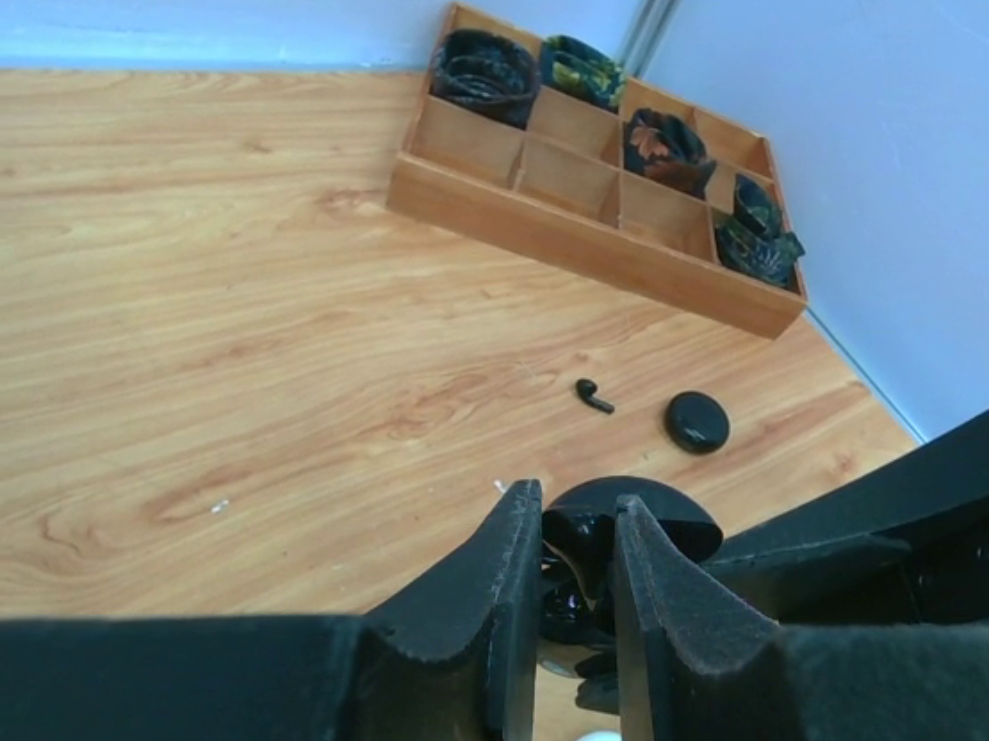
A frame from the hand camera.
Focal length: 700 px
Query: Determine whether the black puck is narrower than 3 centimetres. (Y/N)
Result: N.
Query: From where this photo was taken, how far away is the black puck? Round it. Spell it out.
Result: Fifty centimetres.
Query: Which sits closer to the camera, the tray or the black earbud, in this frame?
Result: The black earbud.
